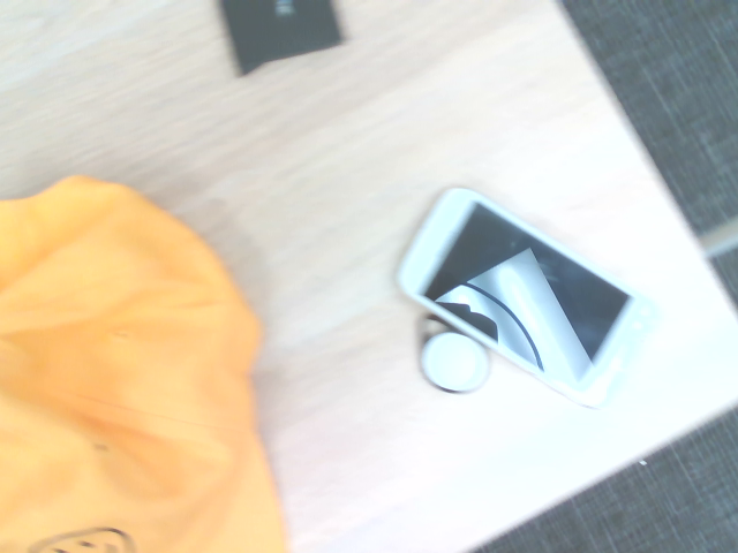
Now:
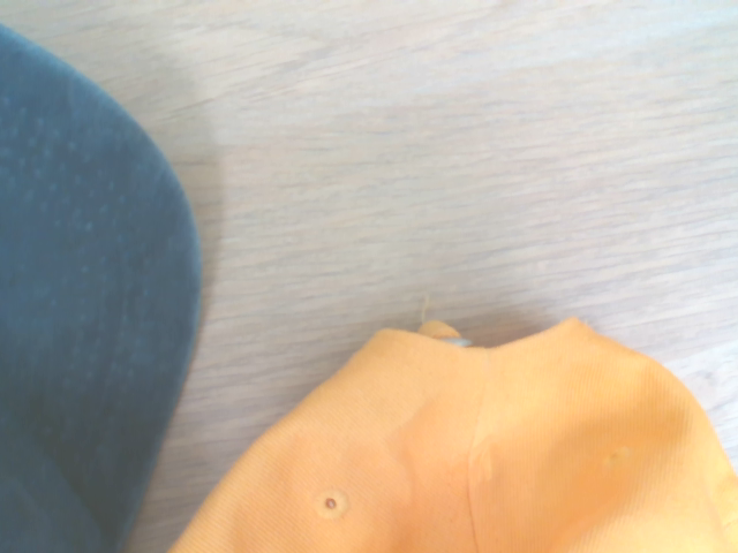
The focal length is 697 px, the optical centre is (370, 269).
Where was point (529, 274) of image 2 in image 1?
[123, 155]
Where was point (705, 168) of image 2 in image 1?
[211, 74]
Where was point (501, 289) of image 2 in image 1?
[108, 167]
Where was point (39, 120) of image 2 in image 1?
out of view
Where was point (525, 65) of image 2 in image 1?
[93, 39]
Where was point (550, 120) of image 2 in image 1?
[115, 66]
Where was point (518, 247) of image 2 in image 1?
[113, 141]
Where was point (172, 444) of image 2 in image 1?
out of view
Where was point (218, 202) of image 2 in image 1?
out of view
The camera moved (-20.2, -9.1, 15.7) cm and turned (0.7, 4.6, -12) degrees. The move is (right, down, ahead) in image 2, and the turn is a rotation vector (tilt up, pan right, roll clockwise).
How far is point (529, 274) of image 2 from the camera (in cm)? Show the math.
Same point in image 1: (123, 155)
Lens distortion: small
Corrected for the turn = (123, 155) rotated by (-0.7, -4.6, 12) degrees = (89, 104)
Disparity in x = 89 - 529 = -440 px
Pixels from centre = 89 - 370 = -281 px
Depth = (focal length × move right - pixels from centre × move ahead) / disparity = (697 × (-20.2) - (-281) × 15.7) / (-440) = (-14079.4 - (-4411.7)) / (-440) = -9667.7 / (-440) = 22.0 cm
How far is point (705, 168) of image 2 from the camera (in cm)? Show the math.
Same point in image 1: (211, 74)
Lens distortion: small
Corrected for the turn = (211, 74) rotated by (-0.7, -4.6, 12) degrees = (196, 44)
Disparity in x = 196 - 705 = -509 px
Pixels from centre = 196 - 370 = -174 px
Depth = (focal length × move right - pixels from centre × move ahead) / disparity = (697 × (-20.2) - (-174) × 15.7) / (-509) = (-14079.4 - (-2731.8)) / (-509) = -11347.6 / (-509) = 22.3 cm
